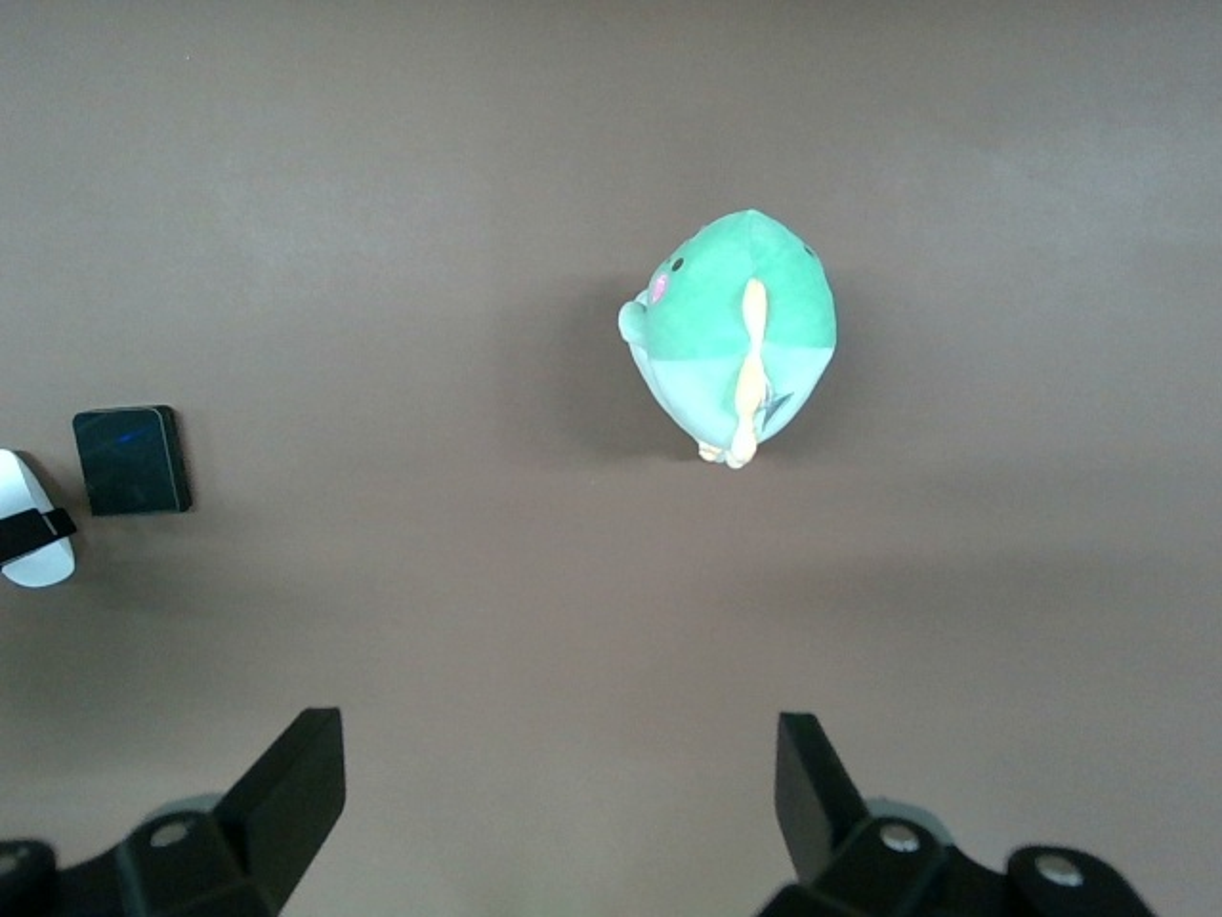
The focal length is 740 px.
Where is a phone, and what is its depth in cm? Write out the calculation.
Location: (132, 461)
Opposite edges: (122, 410), (142, 513)
Span in the image = sqrt((142 - 122)^2 + (513 - 410)^2) = 105 px
Real span ≈ 8.1 cm
Distance from the camera = focal length * real span / span in the image = 740 * 8.1 / 105 = 57.1 cm
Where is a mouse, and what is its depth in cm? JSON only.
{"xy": [29, 543], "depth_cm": 56.1}
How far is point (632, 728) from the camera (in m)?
0.609
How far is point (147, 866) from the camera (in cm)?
9.9
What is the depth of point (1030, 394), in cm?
54.4
